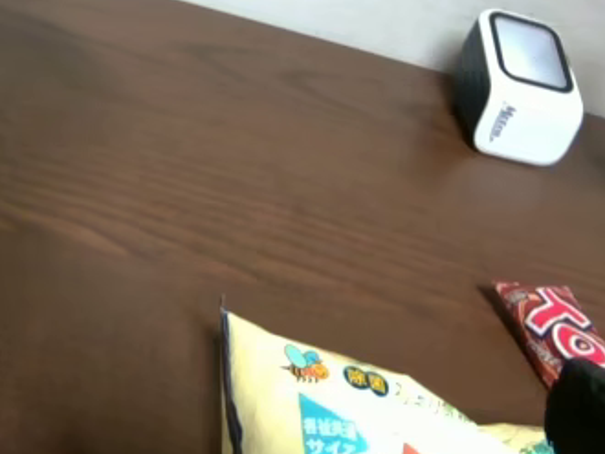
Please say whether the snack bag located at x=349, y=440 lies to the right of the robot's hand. yes
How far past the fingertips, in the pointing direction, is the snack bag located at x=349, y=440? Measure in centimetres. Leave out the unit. 7.0
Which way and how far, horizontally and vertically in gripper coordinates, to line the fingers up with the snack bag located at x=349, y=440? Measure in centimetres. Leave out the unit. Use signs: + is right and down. (3.0, 9.4)
